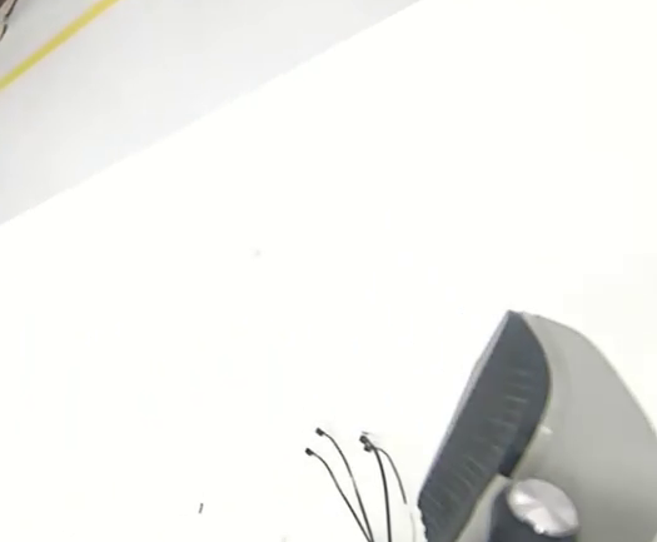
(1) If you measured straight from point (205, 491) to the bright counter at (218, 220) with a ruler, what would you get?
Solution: 23.2 centimeters.
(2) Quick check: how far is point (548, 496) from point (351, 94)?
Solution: 43.4 centimeters.
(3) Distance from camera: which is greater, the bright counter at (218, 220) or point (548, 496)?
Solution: The bright counter at (218, 220).
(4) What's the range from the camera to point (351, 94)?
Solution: 47.7 centimeters.
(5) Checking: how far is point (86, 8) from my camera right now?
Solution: 249.5 centimeters.
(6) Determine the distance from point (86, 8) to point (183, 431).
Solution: 267.9 centimeters.
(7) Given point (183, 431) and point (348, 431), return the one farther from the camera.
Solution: Point (183, 431).
